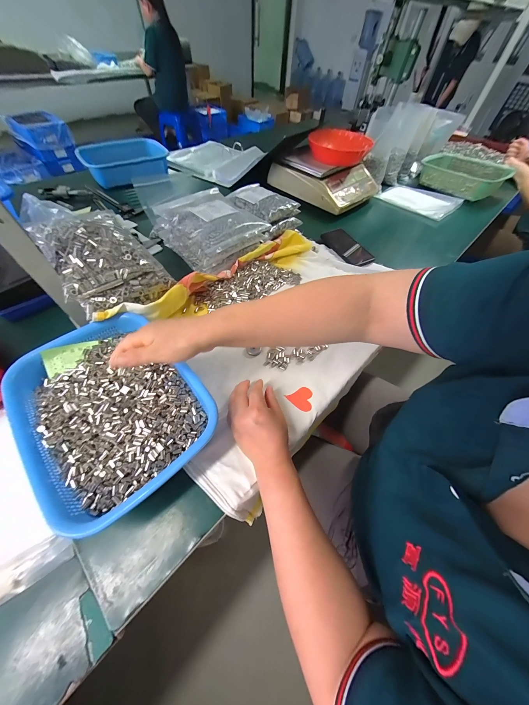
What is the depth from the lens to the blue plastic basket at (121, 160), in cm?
87.2
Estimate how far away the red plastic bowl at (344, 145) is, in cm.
79.5
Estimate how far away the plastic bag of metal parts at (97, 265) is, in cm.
43.7
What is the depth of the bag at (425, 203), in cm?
87.7
